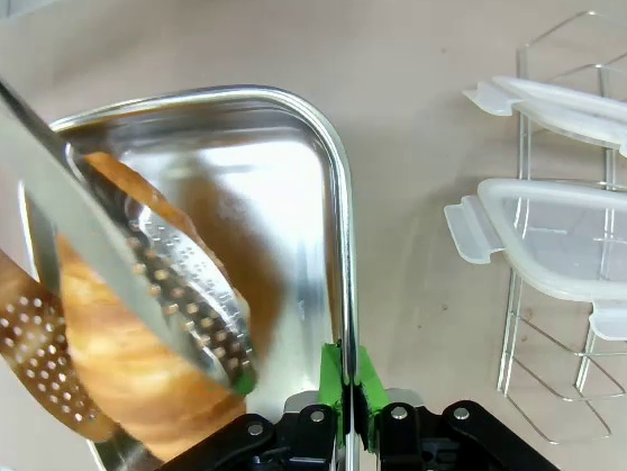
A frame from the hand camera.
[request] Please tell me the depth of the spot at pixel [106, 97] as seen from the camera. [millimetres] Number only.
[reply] 327
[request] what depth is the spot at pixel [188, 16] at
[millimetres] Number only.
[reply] 311
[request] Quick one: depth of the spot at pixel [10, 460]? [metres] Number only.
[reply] 0.408
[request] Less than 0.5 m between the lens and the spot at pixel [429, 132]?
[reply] Yes
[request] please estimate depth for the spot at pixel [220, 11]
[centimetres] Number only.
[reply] 30.8
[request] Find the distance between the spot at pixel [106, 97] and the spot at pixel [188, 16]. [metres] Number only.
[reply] 0.104
